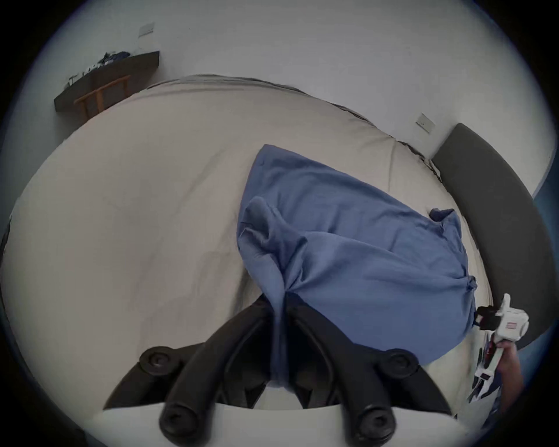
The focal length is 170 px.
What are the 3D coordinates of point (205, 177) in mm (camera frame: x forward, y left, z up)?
(210, 104, 65)

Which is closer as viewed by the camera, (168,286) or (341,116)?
(168,286)

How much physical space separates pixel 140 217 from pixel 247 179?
15.2 cm

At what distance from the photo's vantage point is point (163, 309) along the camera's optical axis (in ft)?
0.36

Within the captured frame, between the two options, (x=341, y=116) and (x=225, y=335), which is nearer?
(x=225, y=335)

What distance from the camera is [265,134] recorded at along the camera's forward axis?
325 millimetres

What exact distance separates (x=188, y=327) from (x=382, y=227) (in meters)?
0.30

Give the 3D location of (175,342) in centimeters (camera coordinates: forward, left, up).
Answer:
(9.8, 8.8, -10.1)

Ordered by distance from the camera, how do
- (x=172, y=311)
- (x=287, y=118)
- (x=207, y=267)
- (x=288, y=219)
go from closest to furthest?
1. (x=172, y=311)
2. (x=207, y=267)
3. (x=288, y=219)
4. (x=287, y=118)

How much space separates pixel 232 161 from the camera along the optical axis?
0.24m

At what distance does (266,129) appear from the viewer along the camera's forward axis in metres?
0.34

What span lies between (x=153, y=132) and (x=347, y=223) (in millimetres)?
410

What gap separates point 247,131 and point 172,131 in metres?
0.16

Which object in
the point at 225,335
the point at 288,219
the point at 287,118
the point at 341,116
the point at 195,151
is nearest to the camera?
the point at 225,335

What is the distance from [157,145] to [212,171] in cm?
14.2

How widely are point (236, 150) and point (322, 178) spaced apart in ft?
0.51

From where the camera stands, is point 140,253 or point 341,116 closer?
point 140,253

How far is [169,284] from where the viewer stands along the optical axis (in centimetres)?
12.5

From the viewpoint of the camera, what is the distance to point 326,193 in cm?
24.7

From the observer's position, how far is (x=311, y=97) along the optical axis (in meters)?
0.77

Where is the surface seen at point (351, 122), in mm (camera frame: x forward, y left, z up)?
(660, -350, 498)

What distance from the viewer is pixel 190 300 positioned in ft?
0.41

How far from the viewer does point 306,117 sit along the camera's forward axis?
0.48 m
